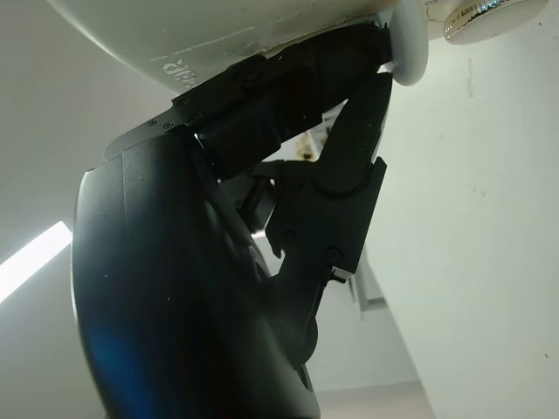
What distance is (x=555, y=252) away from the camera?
3.35 inches

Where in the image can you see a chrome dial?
(476,22)

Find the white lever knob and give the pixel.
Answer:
(409, 43)
